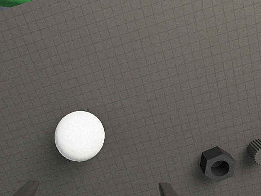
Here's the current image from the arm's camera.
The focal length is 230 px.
Question: Project the fingertip-to-ball near [79, 136] vector onto the approach axis: how long is it?
Answer: 0.11 metres

Question: Where's the nut near [219, 170] relative to the claw, left or right?
Answer: Right

Question: Whether the ball near [79, 136] is to the gripper's right. True or false?
Answer: False

